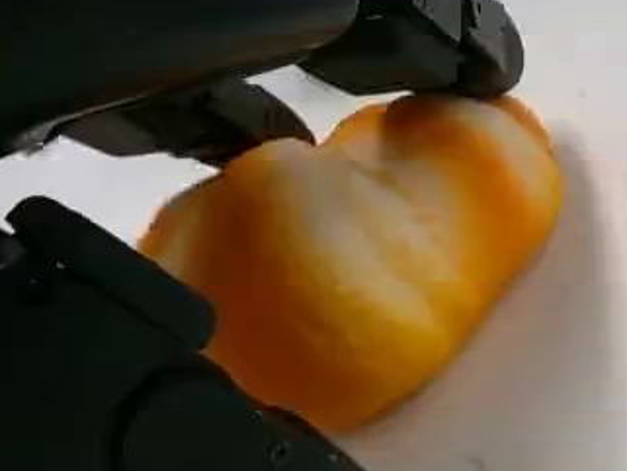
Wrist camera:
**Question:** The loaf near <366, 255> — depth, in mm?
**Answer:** 140 mm

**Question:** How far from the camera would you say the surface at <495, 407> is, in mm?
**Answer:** 146 mm

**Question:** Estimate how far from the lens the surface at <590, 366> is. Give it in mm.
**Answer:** 141 mm

